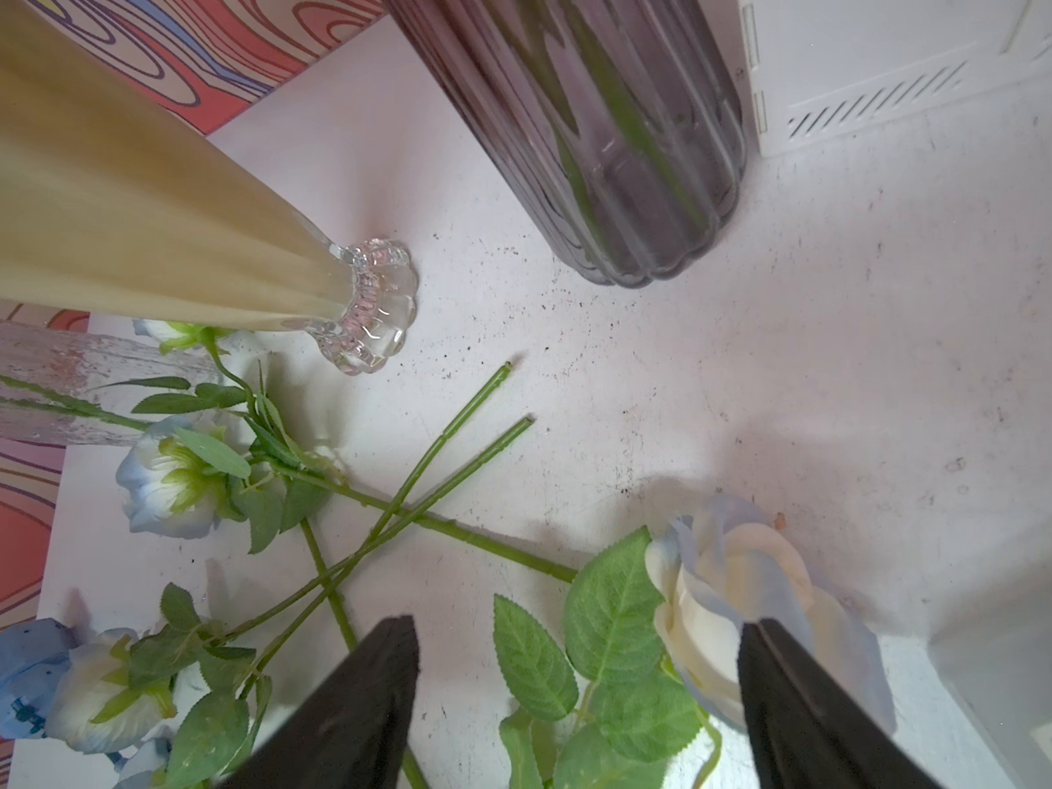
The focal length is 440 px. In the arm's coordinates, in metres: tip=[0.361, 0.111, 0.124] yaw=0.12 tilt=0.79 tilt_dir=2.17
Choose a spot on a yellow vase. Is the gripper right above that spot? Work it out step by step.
Yellow vase: pixel (147, 225)
Spot straight below the gripper: (660, 596)
Error right in the picture: about -0.192 m
Error up in the picture: about 0.131 m
Picture right, in the arm's axes = (cos(yaw), sin(yaw)) = (cos(0.12), sin(0.12)) = (0.993, 0.120)
Picture up, in the arm's axes = (-sin(yaw), cos(yaw)) = (-0.120, 0.993)
Move = error right * picture right + error up * picture up = -0.192 * (0.993, 0.120) + 0.131 * (-0.120, 0.993) = (-0.206, 0.107) m
New position = tip + move = (0.361, 0.111) + (-0.206, 0.107) = (0.155, 0.218) m
Length of the move = sqrt((-0.206)^2 + 0.107^2) = 0.232 m
Lined up (within 0.02 m)? 0.232 >= 0.02, so no
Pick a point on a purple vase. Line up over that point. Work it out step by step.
Purple vase: pixel (590, 137)
Spot straight below the gripper: (660, 596)
Error right in the picture: about -0.011 m
Error up in the picture: about 0.142 m
Picture right, in the arm's axes = (cos(yaw), sin(yaw)) = (cos(0.12), sin(0.12)) = (0.993, 0.120)
Picture up, in the arm's axes = (-sin(yaw), cos(yaw)) = (-0.120, 0.993)
Move = error right * picture right + error up * picture up = -0.011 * (0.993, 0.120) + 0.142 * (-0.120, 0.993) = (-0.028, 0.140) m
New position = tip + move = (0.361, 0.111) + (-0.028, 0.140) = (0.333, 0.251) m
Length of the move = sqrt((-0.028)^2 + 0.140^2) = 0.143 m
Lined up already (within 0.02 m)? 0.143 >= 0.02, so no
